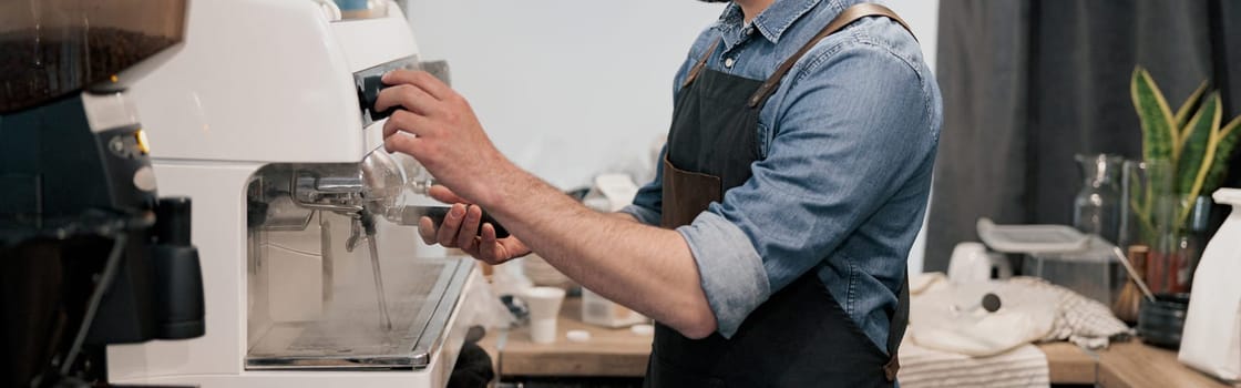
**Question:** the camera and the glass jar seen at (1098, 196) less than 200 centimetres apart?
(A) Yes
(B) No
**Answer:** B

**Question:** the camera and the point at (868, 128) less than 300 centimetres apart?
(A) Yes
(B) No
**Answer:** A

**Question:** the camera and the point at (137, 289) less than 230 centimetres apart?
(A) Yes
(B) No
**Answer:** A

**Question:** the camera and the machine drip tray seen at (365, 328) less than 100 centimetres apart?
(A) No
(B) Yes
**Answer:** A

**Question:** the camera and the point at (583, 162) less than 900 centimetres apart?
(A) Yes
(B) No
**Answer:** A

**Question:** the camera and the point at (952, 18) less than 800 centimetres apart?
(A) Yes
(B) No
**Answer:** A

